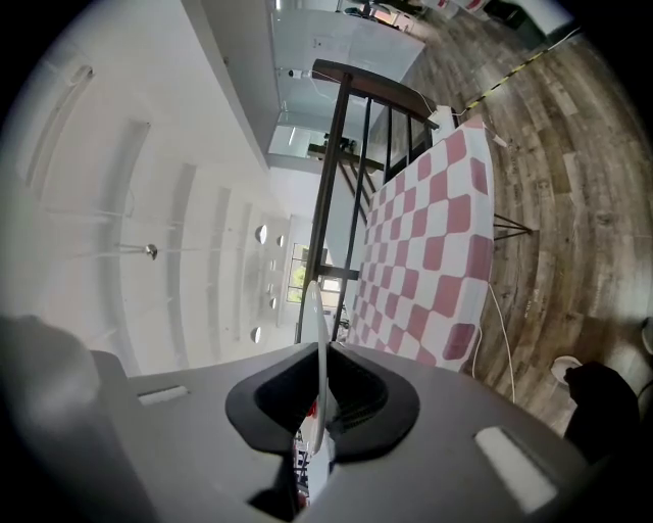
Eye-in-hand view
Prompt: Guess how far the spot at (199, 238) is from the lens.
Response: 2.97m

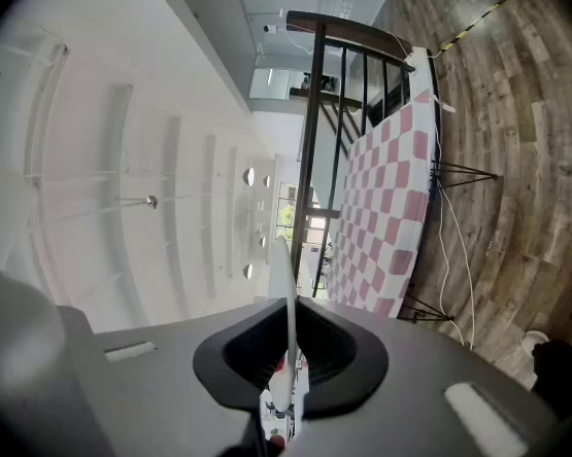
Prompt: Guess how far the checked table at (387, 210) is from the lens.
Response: 0.46m

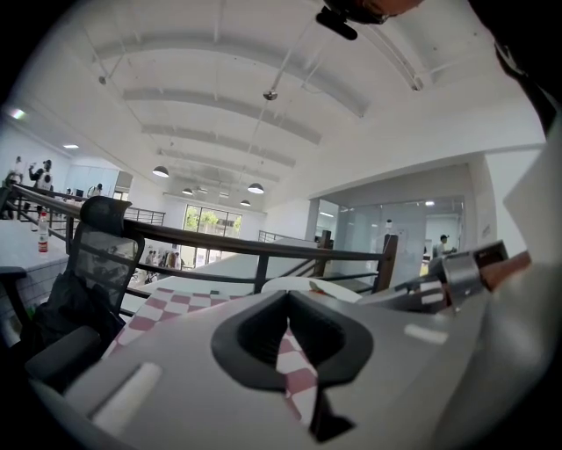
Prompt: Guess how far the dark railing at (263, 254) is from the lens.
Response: 0.75m

